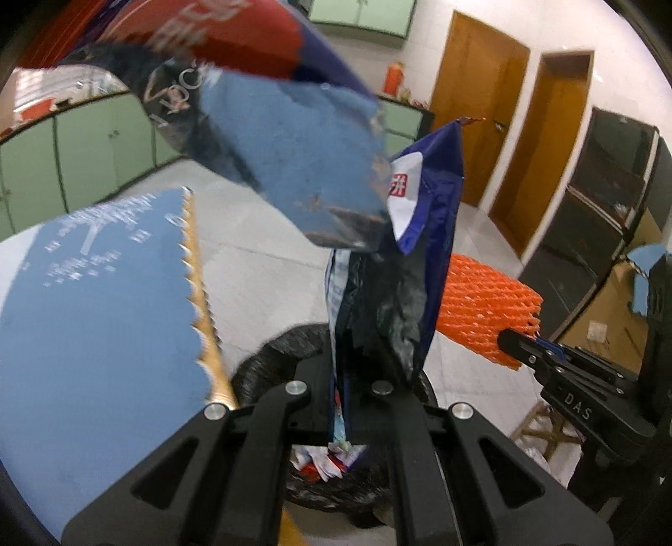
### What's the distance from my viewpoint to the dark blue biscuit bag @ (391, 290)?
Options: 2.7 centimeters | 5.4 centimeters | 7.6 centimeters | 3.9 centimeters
7.6 centimeters

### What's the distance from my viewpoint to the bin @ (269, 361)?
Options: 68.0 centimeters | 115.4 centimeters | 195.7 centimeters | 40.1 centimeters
40.1 centimeters

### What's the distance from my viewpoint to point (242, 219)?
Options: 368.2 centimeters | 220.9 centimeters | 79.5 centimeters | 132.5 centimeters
132.5 centimeters

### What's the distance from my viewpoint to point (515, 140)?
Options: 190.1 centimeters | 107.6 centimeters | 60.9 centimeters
190.1 centimeters

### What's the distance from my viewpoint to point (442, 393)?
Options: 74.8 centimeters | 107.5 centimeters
74.8 centimeters

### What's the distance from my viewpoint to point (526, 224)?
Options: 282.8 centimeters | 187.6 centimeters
187.6 centimeters

